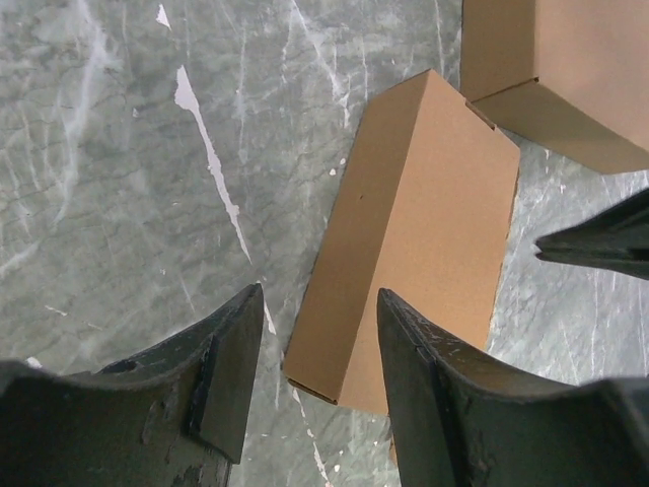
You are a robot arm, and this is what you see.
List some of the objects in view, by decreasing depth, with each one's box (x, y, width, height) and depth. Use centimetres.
1. brown cardboard box: [461, 0, 188, 173]; 28.6 cm
2. brown cardboard box: [284, 71, 235, 343]; 20.6 cm

